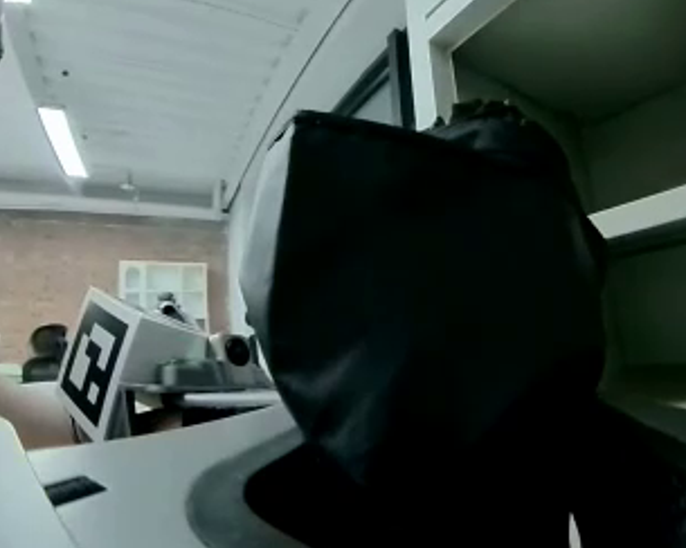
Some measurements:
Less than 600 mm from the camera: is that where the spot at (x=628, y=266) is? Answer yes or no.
Yes.
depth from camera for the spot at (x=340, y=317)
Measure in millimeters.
71 mm.
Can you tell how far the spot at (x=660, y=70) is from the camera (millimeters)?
238 mm.
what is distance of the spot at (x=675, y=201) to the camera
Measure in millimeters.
128 mm.
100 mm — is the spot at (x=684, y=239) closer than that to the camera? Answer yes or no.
No.
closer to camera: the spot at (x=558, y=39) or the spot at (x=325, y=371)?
The spot at (x=325, y=371).
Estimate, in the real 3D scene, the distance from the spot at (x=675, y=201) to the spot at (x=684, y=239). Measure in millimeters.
307 mm.
